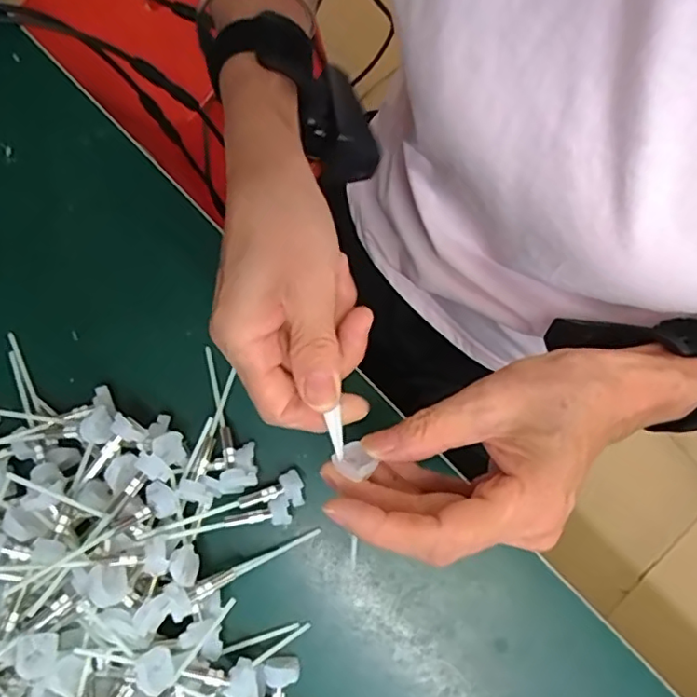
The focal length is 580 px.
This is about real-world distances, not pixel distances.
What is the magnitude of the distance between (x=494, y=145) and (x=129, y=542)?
26.4cm

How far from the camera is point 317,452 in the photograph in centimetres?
33.7

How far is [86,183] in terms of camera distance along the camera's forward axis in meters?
0.37

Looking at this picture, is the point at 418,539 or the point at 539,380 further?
the point at 539,380

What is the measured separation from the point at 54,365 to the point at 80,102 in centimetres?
17.1

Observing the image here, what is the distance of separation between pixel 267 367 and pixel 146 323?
13.6 centimetres

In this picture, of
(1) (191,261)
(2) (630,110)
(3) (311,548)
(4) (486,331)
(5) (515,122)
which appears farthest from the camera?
(4) (486,331)

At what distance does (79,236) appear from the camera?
36.6 cm

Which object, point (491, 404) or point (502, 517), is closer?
point (502, 517)

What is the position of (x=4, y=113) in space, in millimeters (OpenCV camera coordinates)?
(-223, -153, 379)

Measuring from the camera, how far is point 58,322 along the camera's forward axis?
35.2 centimetres

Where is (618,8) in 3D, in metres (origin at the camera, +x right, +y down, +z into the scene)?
(0.096, -0.120, 0.207)

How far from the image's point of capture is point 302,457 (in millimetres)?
336

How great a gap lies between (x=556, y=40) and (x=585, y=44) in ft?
0.04

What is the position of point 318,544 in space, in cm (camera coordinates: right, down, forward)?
(-1.7, 11.1, 32.9)

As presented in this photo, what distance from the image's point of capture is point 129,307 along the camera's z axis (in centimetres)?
35.6

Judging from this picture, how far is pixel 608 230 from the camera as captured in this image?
25.4cm

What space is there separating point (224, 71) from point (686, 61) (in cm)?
19.1

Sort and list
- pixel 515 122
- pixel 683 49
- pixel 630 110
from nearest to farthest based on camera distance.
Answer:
pixel 683 49 → pixel 630 110 → pixel 515 122

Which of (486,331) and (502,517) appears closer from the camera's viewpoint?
(502,517)

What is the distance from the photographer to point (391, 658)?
31.9cm

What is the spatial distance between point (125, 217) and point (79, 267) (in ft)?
0.14

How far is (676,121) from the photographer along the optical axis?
21.1 cm
